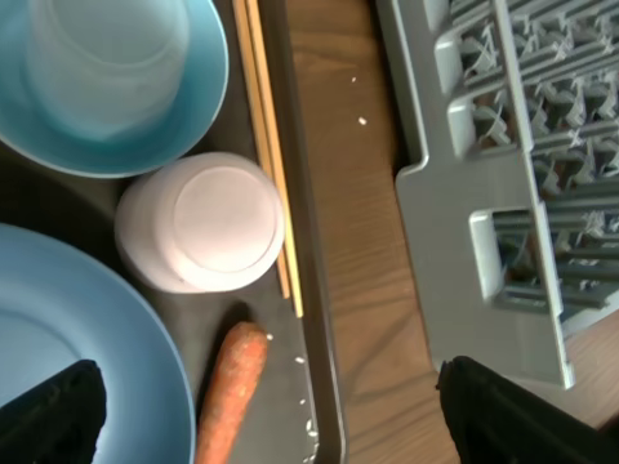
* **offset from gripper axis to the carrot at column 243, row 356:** Left by 1.4 centimeters / down by 9.2 centimeters
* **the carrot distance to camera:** 23.3 centimeters
